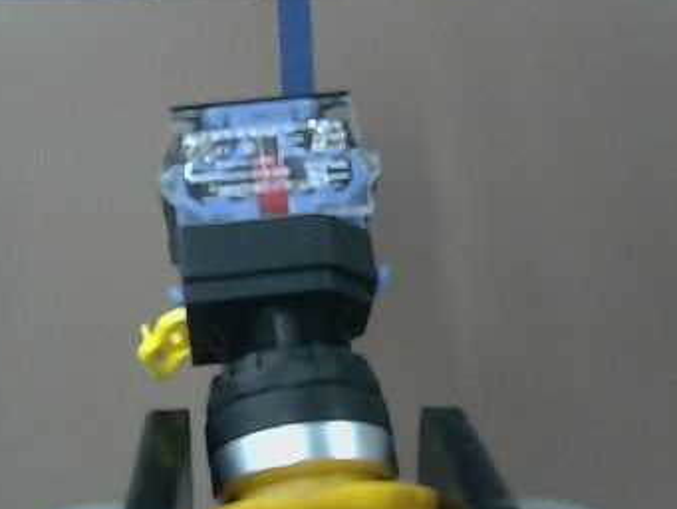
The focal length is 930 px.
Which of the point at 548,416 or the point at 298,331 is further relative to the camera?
the point at 548,416

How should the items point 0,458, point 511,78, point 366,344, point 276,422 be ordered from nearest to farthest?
point 276,422 < point 0,458 < point 366,344 < point 511,78

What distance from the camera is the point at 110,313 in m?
0.239

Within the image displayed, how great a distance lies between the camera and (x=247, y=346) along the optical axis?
145 millimetres

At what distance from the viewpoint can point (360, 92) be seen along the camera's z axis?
0.266 m

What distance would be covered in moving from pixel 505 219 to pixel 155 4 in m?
0.117

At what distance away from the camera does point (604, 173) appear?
27.0 cm

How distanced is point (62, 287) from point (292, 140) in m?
0.106

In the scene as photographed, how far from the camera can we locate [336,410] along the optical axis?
13.7 cm

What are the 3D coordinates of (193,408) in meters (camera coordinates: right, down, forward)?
(-0.037, 0.039, 0.236)

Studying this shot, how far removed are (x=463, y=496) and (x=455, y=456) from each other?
0.011 metres

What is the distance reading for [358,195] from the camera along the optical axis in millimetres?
156

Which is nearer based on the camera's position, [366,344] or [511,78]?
[366,344]

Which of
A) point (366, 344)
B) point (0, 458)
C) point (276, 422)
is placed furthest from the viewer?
point (366, 344)

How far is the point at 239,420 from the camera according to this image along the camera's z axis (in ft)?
0.450

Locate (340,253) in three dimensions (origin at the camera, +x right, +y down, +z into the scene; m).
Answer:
(0.000, 0.000, 0.148)

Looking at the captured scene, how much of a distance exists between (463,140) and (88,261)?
11.0 centimetres

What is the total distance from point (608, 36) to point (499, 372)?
10.7 cm

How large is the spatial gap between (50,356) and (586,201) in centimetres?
15.2

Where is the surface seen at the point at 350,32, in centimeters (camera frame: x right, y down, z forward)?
(0.3, -6.4, 27.1)

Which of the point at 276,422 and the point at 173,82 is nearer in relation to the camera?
the point at 276,422

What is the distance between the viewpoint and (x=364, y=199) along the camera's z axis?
156 mm

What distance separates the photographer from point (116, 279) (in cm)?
24.2
